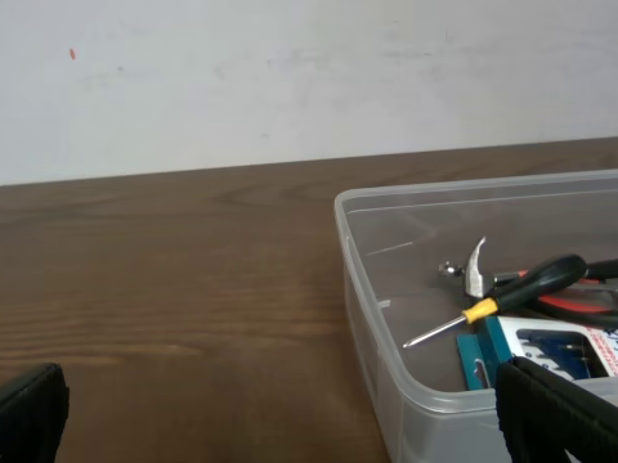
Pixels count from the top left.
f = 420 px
Question: How far into the scene is point 305,252, counting from the camera?
Answer: 42.5 centimetres

Question: Now find how far point 393,172 is from the screwdriver @ 523,290.
Answer: 29.2 centimetres

Question: Given point 209,248 and the screwdriver @ 523,290, return the one closer to the camera.
Answer: The screwdriver @ 523,290

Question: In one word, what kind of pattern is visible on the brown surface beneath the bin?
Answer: Woodgrain

Question: Looking at this photo, what's the depth of point 124,193?
Answer: 54.7 centimetres

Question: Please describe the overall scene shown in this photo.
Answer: A translucent plastic bin stands on a brown wooden surface in front of a white wall. It contains several tools, including a hammer and a screwdriver with a black and yellow handle, along with a small package. Two dark gripper fingers are visible at the lower edges of the view.

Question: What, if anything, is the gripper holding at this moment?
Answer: The gripper is not holding anything.

